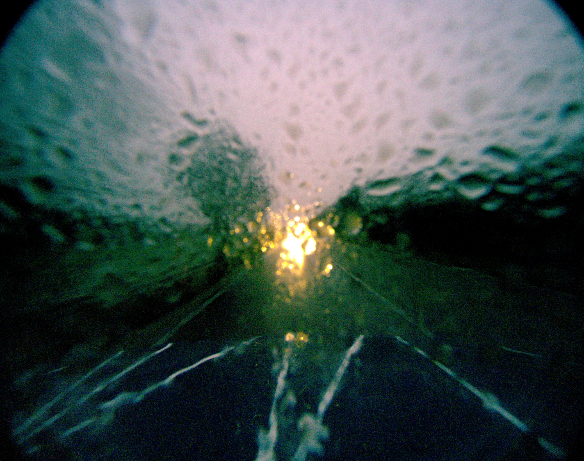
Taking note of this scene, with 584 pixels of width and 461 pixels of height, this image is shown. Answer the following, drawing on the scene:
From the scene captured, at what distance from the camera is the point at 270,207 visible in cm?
3877

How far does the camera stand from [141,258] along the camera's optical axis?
3153cm

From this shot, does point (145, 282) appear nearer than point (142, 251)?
Yes

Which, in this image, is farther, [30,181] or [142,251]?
[142,251]

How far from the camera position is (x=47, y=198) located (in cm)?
491

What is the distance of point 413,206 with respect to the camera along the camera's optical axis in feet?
65.1

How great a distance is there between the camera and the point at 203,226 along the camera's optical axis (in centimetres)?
562

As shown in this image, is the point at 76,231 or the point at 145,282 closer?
the point at 76,231

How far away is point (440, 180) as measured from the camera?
707 inches

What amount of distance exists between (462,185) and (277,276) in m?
19.6

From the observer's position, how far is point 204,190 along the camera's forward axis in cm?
1539

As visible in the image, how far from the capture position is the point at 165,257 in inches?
1263

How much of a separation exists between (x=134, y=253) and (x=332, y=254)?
4348 centimetres

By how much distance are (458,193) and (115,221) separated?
22.5m

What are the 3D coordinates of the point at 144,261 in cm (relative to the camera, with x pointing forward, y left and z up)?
(2876, 2081, -395)

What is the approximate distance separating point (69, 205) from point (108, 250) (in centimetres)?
6029

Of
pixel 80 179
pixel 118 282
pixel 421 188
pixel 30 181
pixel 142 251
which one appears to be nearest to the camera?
pixel 30 181

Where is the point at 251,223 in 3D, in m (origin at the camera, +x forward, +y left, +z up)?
(38.75, 7.84, 1.70)

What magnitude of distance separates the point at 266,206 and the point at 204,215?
817 inches

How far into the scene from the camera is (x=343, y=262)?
10317 millimetres

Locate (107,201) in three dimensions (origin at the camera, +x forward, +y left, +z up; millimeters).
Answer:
(7466, 6752, 1131)

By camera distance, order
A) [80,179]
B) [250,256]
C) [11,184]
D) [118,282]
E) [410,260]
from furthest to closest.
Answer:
[118,282]
[250,256]
[410,260]
[80,179]
[11,184]

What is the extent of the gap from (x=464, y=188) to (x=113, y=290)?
2843 centimetres
